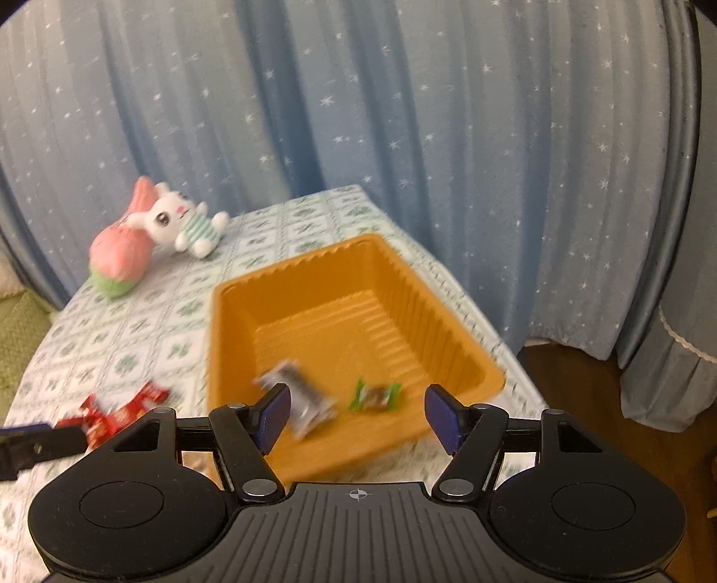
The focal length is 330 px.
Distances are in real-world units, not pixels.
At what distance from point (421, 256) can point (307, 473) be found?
0.349 meters

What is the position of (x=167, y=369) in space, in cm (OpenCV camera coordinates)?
(-24.4, 7.6, 37.9)

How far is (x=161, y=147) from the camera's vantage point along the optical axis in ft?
2.364

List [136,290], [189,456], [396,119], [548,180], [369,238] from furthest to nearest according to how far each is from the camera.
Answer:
[548,180] → [396,119] → [136,290] → [369,238] → [189,456]

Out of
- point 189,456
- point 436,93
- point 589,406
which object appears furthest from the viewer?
point 589,406

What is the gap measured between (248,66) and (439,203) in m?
0.590

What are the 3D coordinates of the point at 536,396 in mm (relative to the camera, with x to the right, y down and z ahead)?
(158, 76, 260)

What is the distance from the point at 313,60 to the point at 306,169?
0.940 feet

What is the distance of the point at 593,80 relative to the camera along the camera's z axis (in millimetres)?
569

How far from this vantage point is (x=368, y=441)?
200 mm

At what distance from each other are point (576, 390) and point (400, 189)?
37.86 inches

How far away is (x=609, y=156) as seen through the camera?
0.685 meters

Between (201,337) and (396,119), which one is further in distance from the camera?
(396,119)

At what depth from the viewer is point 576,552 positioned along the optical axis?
0.112ft

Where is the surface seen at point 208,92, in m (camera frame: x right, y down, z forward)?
(-0.377, -0.553, 0.659)

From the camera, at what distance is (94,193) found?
78.9 cm

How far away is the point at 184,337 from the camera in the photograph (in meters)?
0.420

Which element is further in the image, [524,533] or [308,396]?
[308,396]

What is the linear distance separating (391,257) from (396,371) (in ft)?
0.407

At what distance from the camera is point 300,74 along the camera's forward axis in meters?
0.646

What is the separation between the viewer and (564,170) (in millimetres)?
773

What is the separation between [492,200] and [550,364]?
0.745m

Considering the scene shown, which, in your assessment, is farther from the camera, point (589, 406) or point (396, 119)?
point (589, 406)
